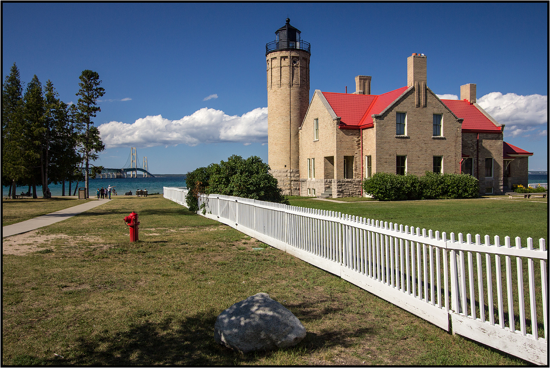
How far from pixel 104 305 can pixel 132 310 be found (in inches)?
22.0

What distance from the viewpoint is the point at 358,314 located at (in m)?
5.18

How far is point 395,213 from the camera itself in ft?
54.1

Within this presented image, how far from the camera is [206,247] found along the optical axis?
9977 mm

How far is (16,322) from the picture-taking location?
480 centimetres

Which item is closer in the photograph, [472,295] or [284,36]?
[472,295]

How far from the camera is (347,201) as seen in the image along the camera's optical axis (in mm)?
24141

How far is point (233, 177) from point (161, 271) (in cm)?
758

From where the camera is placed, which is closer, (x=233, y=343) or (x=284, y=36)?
(x=233, y=343)

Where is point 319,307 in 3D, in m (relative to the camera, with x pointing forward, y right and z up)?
(5.43, 0.66, -1.83)

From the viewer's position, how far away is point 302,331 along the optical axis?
13.7 ft

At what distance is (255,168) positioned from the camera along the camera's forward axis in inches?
578

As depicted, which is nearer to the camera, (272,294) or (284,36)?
(272,294)

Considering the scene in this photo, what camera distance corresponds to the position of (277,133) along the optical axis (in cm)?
3356

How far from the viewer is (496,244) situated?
4.00 metres

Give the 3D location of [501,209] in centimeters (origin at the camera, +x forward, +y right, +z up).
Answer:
(1762, 1095, -124)

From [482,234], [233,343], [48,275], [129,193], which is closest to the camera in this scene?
[233,343]

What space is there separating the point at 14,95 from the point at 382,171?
139 ft

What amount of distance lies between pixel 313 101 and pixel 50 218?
21590 mm

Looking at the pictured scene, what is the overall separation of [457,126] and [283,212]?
23.8m

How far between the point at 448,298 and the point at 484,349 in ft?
2.24

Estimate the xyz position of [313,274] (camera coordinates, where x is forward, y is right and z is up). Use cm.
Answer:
(730, 77, -181)

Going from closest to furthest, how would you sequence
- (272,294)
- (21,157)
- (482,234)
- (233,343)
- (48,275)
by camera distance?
1. (233,343)
2. (272,294)
3. (48,275)
4. (482,234)
5. (21,157)
